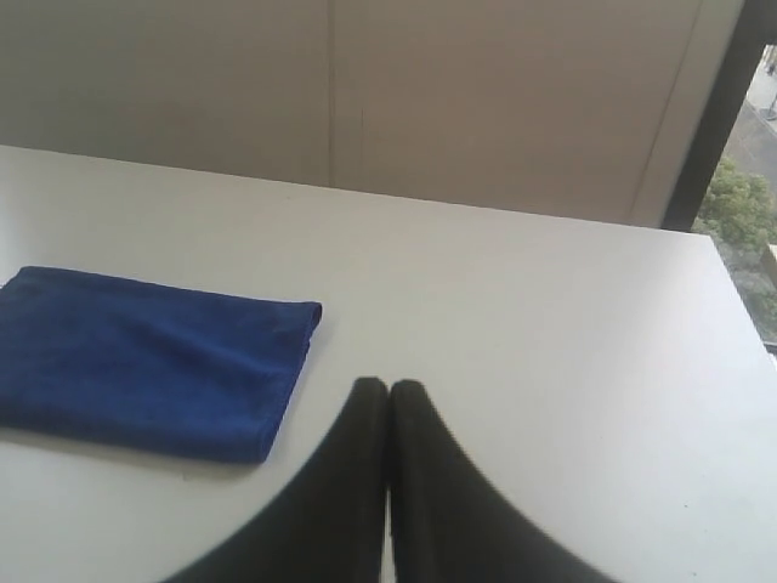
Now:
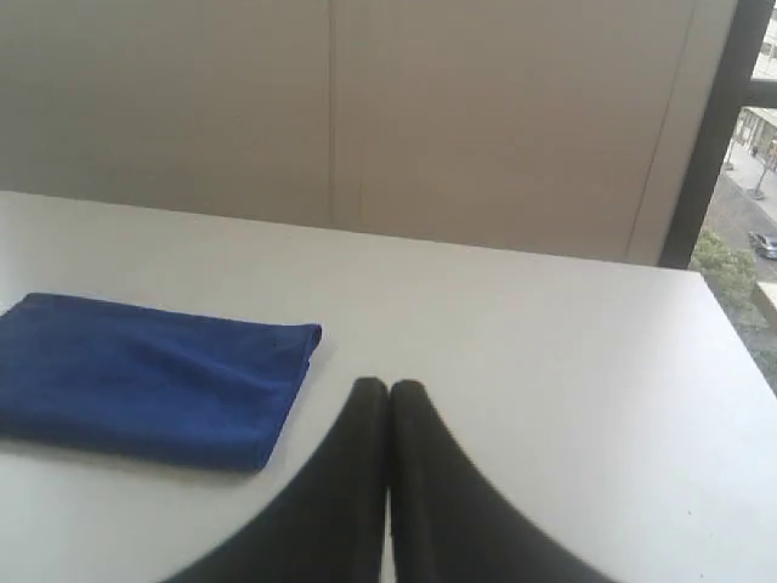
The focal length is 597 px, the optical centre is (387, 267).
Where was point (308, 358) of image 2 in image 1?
[309, 339]
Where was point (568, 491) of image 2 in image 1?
[566, 483]
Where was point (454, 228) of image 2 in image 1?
[458, 174]
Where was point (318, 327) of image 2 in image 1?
[318, 305]
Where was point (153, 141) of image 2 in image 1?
[144, 82]
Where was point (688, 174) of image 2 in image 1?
[705, 118]
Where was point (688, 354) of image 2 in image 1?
[693, 329]
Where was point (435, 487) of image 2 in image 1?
on the gripper
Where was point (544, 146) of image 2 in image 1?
[555, 88]
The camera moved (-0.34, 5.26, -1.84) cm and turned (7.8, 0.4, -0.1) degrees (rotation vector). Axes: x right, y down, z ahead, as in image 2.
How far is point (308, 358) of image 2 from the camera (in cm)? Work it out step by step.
In image 1: (309, 339)
Lens distortion: small
Corrected for the turn = (309, 339) rotated by (-7.8, -0.4, 0.1) degrees = (302, 423)
Shift in y = 423 - 358 = 65 px
Pixels from centre = 423 - 267 = 156 px
Depth = (focal length * move down - pixels from centre * move ahead) / shift = (597 * 5.26 - 156 * (-1.84)) / 65 = (3140.22 - (-287.04)) / 65 = 3427.26 / 65 = 52.7 cm
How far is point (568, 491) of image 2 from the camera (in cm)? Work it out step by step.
In image 1: (566, 483)
Lens distortion: small
Corrected for the turn = (566, 483) rotated by (-7.8, -0.4, 0.1) degrees = (572, 580)
Shift in y = 580 - 491 = 89 px
Pixels from centre = 580 - 267 = 313 px
Depth = (focal length * move down - pixels from centre * move ahead) / shift = (597 * 5.26 - 313 * (-1.84)) / 89 = (3140.22 - (-575.92)) / 89 = 3716.14 / 89 = 41.8 cm
